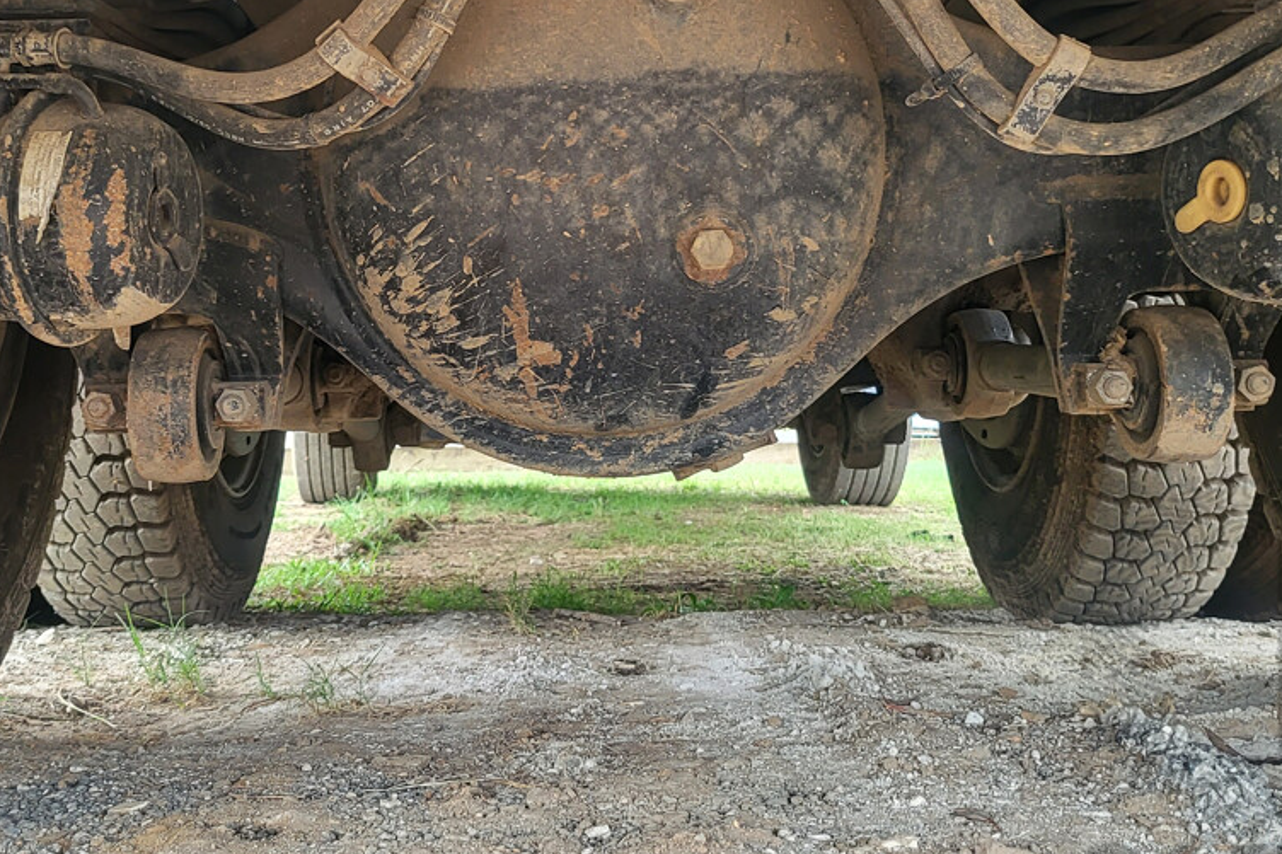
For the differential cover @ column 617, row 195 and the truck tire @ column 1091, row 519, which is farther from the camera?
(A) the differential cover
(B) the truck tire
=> (B) the truck tire
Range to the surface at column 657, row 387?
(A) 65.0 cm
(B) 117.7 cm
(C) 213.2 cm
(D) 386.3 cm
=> (B) 117.7 cm
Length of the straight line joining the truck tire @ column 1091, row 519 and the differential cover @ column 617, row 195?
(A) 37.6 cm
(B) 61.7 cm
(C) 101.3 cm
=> (C) 101.3 cm
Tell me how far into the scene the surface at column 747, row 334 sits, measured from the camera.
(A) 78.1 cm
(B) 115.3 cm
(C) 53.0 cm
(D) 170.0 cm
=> (B) 115.3 cm
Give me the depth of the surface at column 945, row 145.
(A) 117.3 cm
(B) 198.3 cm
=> (A) 117.3 cm
